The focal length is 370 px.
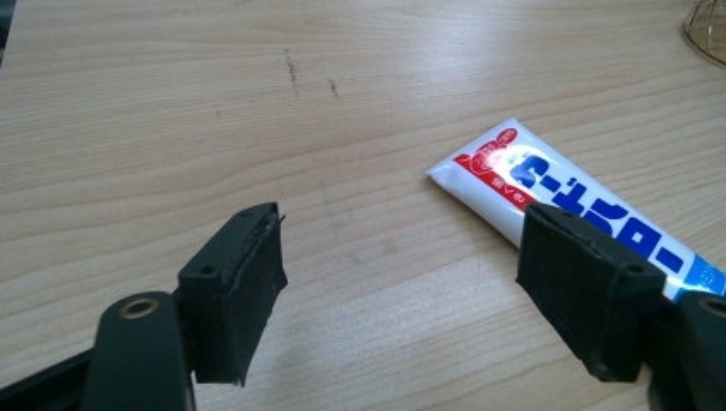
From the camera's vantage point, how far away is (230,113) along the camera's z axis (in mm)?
196

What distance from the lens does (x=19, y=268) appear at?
0.481ft

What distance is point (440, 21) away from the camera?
25.2cm

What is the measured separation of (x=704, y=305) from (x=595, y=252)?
0.68 inches

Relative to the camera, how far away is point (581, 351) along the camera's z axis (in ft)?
0.248

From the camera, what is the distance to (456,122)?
0.205m

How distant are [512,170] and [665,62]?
17.9cm

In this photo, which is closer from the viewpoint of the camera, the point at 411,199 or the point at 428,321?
the point at 428,321

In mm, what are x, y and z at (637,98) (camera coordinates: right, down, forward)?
(169, -66, 227)

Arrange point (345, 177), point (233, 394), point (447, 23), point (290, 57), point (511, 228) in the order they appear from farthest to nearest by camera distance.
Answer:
1. point (447, 23)
2. point (290, 57)
3. point (345, 177)
4. point (511, 228)
5. point (233, 394)

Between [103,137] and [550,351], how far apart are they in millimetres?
224

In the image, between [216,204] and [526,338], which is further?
[216,204]

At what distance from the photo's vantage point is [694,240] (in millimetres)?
177

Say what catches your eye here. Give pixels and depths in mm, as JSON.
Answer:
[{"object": "toothpaste", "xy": [581, 194], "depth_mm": 153}]

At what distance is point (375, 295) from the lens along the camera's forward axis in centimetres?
15.1

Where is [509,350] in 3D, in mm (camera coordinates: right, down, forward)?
(57, 56, 144)

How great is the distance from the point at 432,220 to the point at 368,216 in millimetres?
29

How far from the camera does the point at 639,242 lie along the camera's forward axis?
137mm
